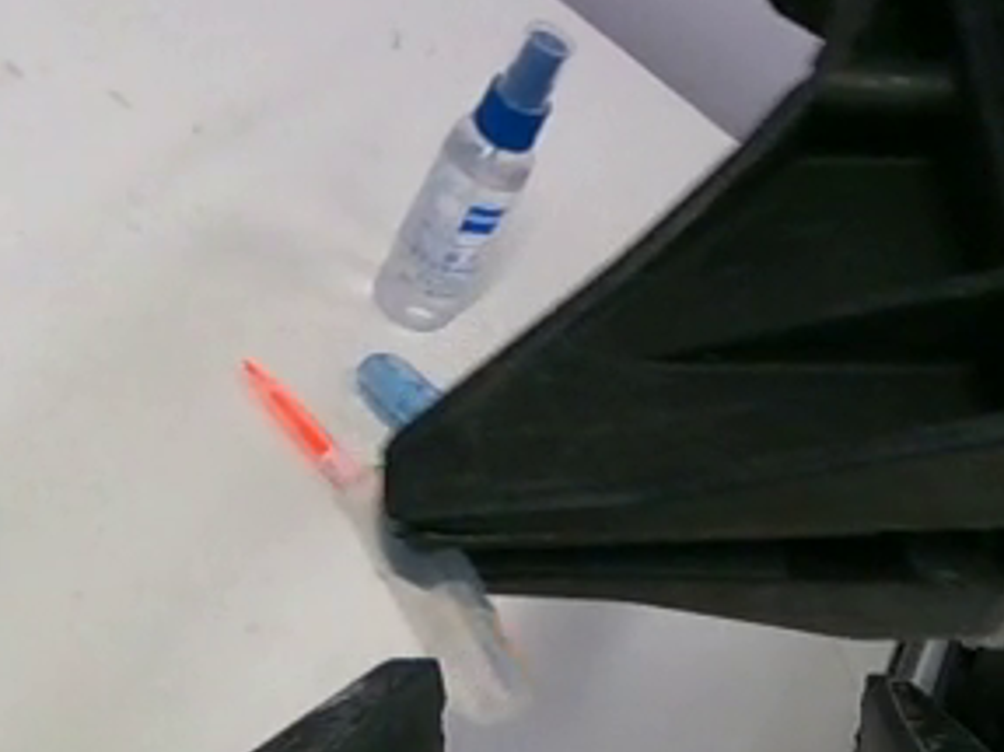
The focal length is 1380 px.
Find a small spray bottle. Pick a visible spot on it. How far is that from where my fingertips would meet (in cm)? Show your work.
Where the fingertips would meet: pixel (639, 705), depth: about 14.9 cm
Small spray bottle: pixel (435, 274), depth: about 50.5 cm
Ahead = object depth - fingertip depth = 50.5 - 14.9 = 35.6 cm
Right of the fingertips: about -9.0 cm
Down from the fingertips: about -11.8 cm
Straight-line distance = sqrt(ahead^2 + right^2 + down^2) = sqrt(35.6^2 + (-9.0)^2 + (-11.8)^2) = 38.6 cm
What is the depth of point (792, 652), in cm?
53.6
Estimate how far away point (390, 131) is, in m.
0.587
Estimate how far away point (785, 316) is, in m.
0.171
